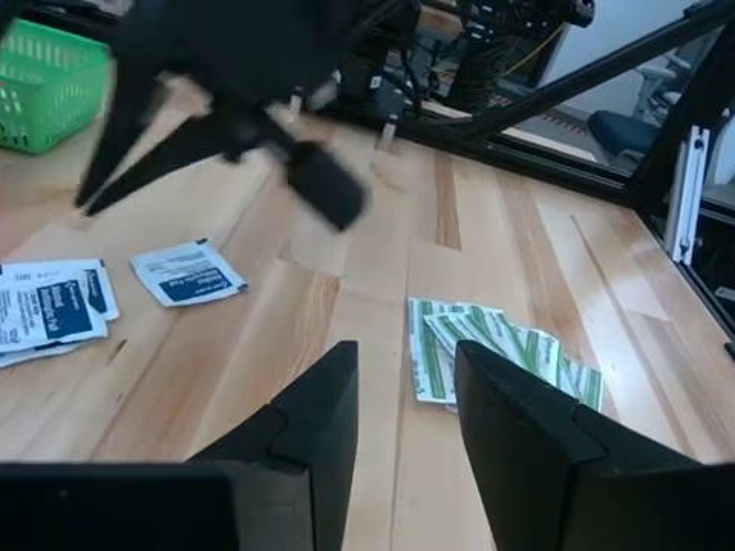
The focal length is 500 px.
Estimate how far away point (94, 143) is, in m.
0.374
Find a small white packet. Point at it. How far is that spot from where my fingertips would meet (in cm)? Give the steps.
Where the fingertips would meet: at (410, 367), depth ≈ 11.0 cm
Small white packet: at (186, 274), depth ≈ 28.3 cm
Forward = object depth − fingertip depth = 28.3 − 11.0 = 17.3 cm
Right of the fingertips ≈ -11.2 cm
Down from the fingertips ≈ -2.2 cm
Total distance = √(forward² + right² + down²) = √(17.3² + (-11.2)² + (-2.2)²) = 20.7 cm
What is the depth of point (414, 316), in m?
0.309
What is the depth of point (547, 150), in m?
0.612
